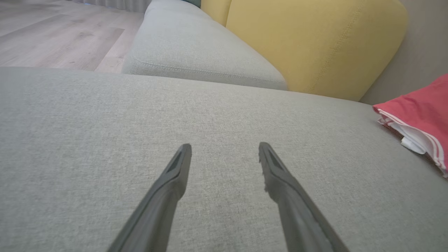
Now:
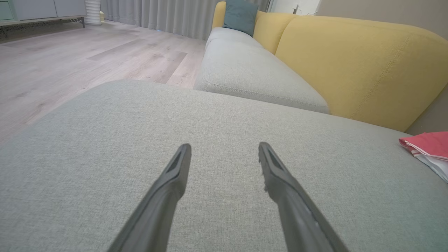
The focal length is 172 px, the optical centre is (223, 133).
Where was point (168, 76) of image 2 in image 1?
[100, 59]
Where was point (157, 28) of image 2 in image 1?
[85, 1]
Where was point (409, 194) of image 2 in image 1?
[396, 188]
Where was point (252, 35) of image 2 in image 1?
[199, 5]
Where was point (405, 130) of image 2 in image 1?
[360, 99]
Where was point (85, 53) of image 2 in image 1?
out of view
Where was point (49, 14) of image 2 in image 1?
out of view
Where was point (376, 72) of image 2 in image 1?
[333, 39]
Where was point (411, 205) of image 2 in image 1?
[403, 204]
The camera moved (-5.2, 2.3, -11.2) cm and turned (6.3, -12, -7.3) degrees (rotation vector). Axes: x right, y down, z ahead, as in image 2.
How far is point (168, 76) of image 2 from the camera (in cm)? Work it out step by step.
Match in image 1: (100, 59)
Lens distortion: small
Without the rotation = (100, 59) rotated by (-6.3, 12, 7.3) degrees = (159, 76)
Disparity in x = 159 - 168 = -9 px, too small to triangulate
Estimated depth ≈ 145.9 cm
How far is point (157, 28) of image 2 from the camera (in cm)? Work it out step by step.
Match in image 1: (85, 1)
Lens distortion: too large to triangulate
Estimated depth ≈ 321.5 cm
